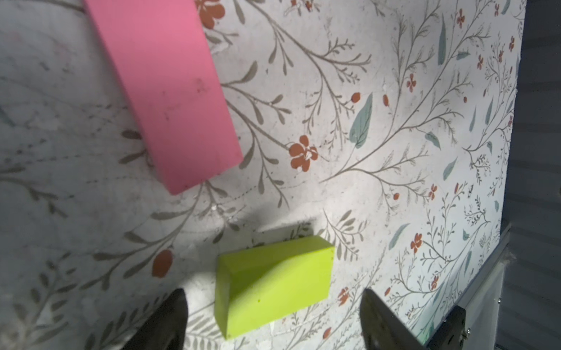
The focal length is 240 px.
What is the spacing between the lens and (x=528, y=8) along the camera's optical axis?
336 mm

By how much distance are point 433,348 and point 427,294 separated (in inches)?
2.81

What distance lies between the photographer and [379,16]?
145 mm

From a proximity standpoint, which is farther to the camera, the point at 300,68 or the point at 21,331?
the point at 300,68

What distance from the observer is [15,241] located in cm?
6.9

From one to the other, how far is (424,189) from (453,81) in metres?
0.094

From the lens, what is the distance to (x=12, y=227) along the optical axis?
6.8 centimetres

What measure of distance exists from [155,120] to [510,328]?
726mm

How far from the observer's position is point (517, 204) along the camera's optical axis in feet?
1.399

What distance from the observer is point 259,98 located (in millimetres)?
108

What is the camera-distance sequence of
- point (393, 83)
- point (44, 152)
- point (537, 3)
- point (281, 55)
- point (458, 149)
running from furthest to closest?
1. point (537, 3)
2. point (458, 149)
3. point (393, 83)
4. point (281, 55)
5. point (44, 152)

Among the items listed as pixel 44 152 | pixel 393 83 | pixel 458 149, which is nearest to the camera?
pixel 44 152

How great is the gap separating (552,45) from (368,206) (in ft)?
1.285

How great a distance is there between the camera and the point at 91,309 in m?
0.084

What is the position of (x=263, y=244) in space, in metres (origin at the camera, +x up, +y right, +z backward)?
(-0.033, -0.009, -0.124)

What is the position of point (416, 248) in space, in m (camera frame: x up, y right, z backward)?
(-0.063, 0.125, -0.231)

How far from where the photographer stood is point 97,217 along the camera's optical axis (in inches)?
3.15

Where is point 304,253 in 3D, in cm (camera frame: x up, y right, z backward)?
(-3.6, 1.1, -12.1)

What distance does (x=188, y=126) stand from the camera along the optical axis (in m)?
0.078

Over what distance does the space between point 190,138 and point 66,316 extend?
2.74 inches

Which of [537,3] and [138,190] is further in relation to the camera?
[537,3]

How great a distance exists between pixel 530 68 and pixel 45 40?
527 mm
